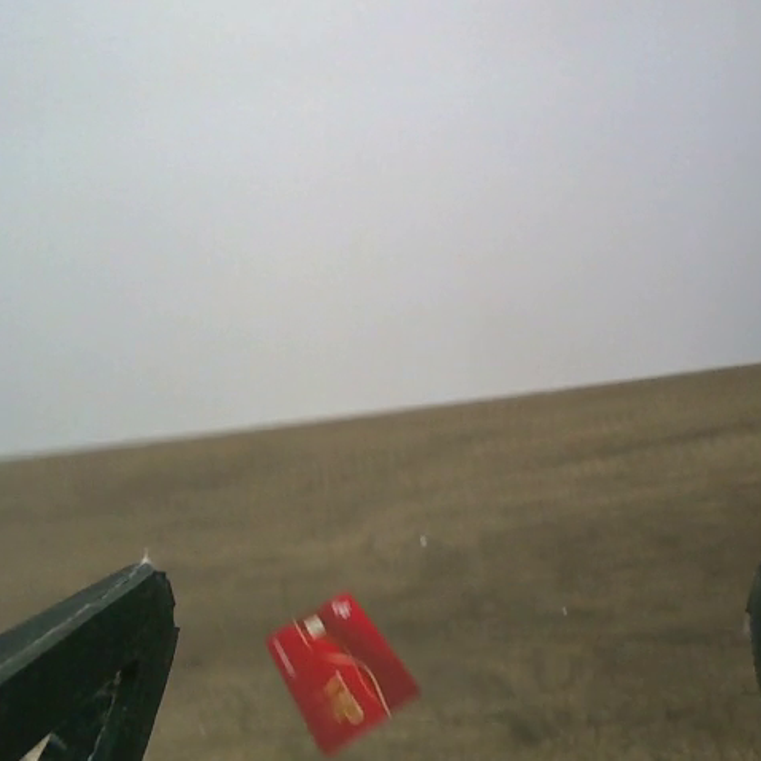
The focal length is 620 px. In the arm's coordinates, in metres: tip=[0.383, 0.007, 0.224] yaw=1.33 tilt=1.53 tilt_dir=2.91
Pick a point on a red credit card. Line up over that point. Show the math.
Red credit card: pixel (343, 672)
Going straight down, the gripper lands: below the picture
Offset right in the picture: about -0.090 m
Offset up in the picture: about 0.149 m
Picture right, in the arm's axes = (cos(yaw), sin(yaw)) = (cos(1.33), sin(1.33)) = (0.238, 0.971)
Picture up, in the arm's axes = (-sin(yaw), cos(yaw)) = (-0.971, 0.238)
Move = offset right * picture right + offset up * picture up = -0.090 * (0.238, 0.971) + 0.149 * (-0.971, 0.238) = (-0.166, -0.052) m
New position = tip + move = (0.383, 0.007) + (-0.166, -0.052) = (0.217, -0.045) m
Length of the move = sqrt((-0.166)^2 + (-0.052)^2) = 0.174 m
Lined up before the move (within 0.02 m)? 0.174 >= 0.02, so no
